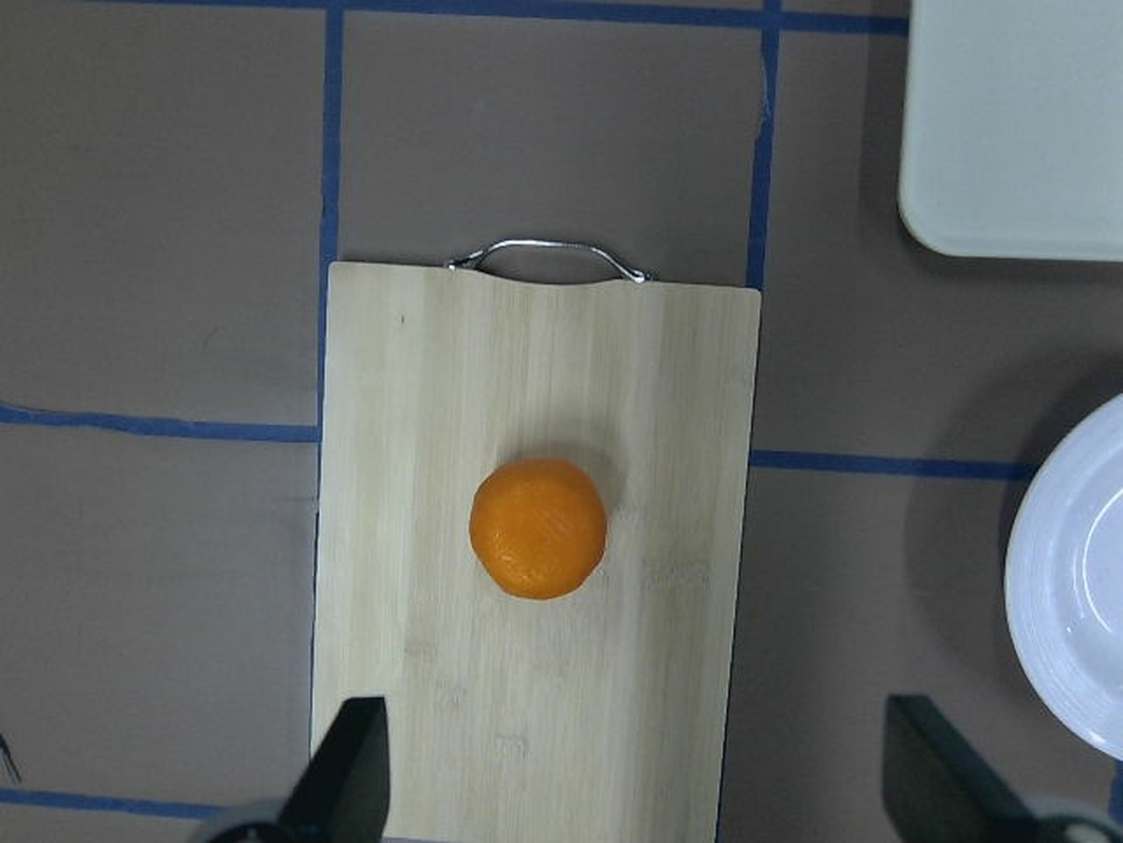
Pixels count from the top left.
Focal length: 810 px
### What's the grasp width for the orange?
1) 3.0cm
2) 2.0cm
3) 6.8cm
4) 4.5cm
3) 6.8cm

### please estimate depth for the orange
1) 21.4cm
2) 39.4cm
2) 39.4cm

